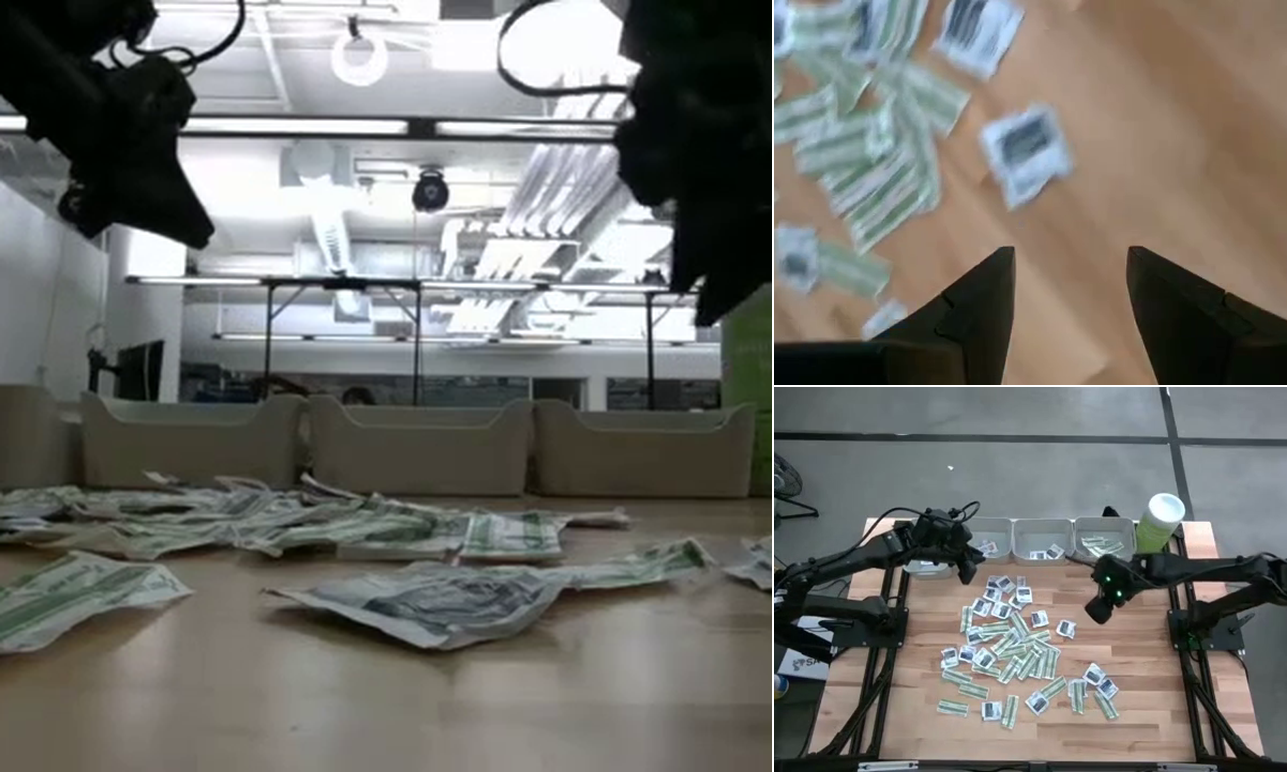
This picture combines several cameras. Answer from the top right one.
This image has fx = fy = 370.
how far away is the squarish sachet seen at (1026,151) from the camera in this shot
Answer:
23.5 centimetres
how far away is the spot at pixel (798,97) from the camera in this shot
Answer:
30.9 centimetres
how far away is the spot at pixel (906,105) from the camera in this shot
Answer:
26.5 centimetres
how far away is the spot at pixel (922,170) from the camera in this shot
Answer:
26.4 centimetres
